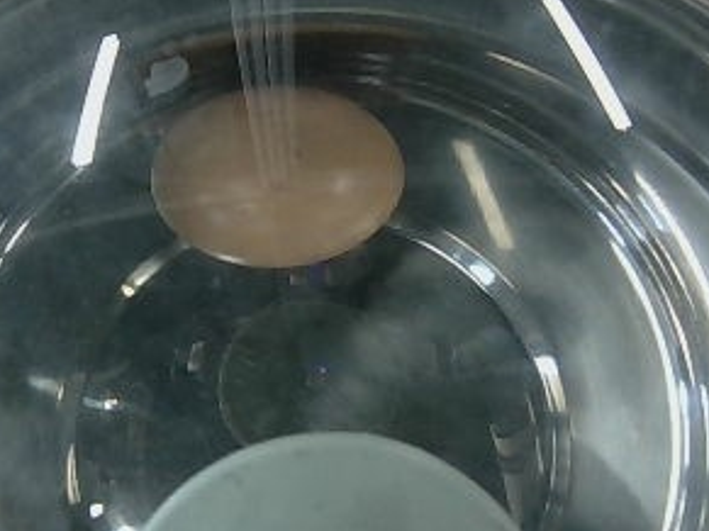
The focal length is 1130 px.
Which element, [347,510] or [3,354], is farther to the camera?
[3,354]

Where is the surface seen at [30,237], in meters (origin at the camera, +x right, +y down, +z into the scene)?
(-0.077, -0.007, 0.261)

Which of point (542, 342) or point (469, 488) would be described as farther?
point (542, 342)

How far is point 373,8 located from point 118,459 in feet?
0.48

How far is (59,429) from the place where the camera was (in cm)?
28.5

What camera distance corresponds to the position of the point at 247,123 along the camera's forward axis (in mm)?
251

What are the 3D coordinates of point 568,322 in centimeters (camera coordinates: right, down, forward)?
(5.2, 1.4, 28.2)

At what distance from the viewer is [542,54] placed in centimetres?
21.4

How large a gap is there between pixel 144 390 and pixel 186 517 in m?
0.13

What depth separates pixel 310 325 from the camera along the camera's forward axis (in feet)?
0.97

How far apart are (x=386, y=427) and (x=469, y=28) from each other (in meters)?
0.12

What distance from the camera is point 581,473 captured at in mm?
291

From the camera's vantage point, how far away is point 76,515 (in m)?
0.29

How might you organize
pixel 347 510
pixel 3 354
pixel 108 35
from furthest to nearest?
1. pixel 3 354
2. pixel 108 35
3. pixel 347 510

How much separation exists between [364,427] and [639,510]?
0.07 m

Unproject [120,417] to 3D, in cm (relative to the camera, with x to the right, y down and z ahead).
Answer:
(-6.1, 4.0, 29.3)

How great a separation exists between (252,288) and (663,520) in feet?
0.38

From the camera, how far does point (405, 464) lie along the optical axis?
0.544 ft

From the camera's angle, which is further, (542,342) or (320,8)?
(542,342)

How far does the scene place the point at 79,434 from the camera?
0.29 m

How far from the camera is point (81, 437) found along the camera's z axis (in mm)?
289

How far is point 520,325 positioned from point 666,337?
0.130 ft

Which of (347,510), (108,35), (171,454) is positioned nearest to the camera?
(347,510)
